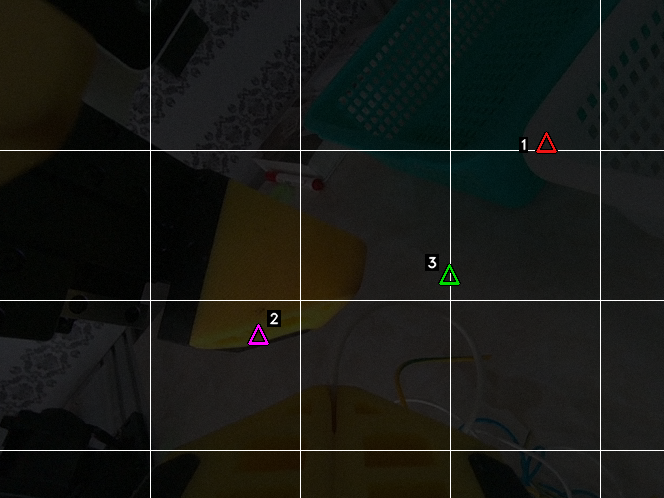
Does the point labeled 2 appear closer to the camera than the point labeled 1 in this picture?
yes
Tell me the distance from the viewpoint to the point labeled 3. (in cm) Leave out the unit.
35.0
